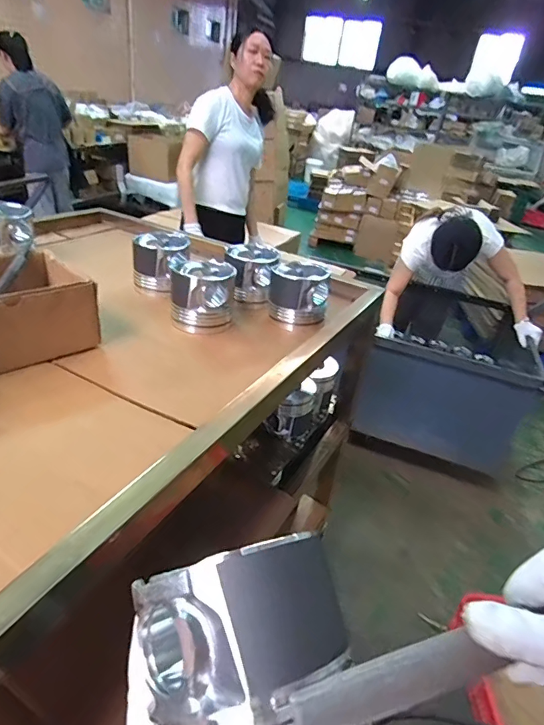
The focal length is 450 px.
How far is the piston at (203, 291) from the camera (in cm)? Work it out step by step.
Opposite edges: (202, 259), (202, 331)
Physical span ≈ 11.1 cm
Span in pixels = 331 - 259 = 72 px
Distance from the camera = focal length × physical span / span in pixels = 450 × 11.1 / 72 = 69.4 cm
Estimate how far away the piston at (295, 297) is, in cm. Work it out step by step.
Opposite edges: (298, 260), (298, 326)
Physical span ≈ 10.7 cm
Span in pixels = 326 - 260 = 66 px
Distance from the camera = focal length × physical span / span in pixels = 450 × 10.7 / 66 = 73.0 cm
